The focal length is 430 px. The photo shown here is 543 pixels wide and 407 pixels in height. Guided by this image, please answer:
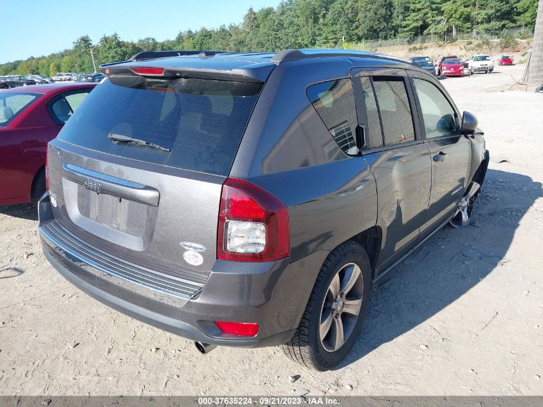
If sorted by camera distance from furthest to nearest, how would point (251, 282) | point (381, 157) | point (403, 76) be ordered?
1. point (403, 76)
2. point (381, 157)
3. point (251, 282)

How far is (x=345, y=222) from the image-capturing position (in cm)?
248

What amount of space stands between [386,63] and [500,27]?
87.5 m

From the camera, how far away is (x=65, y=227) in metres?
2.74

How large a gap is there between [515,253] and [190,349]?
3443 millimetres

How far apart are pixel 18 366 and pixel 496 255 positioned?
4244 millimetres

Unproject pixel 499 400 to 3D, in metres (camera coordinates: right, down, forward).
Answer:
(1.33, 1.15, 2.48)

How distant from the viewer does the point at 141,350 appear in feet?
9.41

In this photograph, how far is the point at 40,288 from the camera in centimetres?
363

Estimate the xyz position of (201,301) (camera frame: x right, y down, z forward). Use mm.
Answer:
(-340, 475, 2055)

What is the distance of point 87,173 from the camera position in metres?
2.47

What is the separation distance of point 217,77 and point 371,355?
2.04 meters

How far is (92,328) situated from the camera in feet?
10.1

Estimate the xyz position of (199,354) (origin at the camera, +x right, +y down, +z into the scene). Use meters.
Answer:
(-0.48, 1.01, 2.84)

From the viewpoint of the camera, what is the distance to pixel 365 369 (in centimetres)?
273

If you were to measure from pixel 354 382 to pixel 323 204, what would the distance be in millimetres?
1157

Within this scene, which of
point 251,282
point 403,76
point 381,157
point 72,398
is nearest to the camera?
point 251,282

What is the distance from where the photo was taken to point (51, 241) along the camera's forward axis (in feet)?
8.89

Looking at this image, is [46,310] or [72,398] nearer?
[72,398]

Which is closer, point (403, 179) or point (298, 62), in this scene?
point (298, 62)

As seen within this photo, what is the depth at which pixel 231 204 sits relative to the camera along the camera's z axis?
2014mm

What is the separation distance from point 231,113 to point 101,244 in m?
1.08

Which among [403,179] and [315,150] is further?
[403,179]
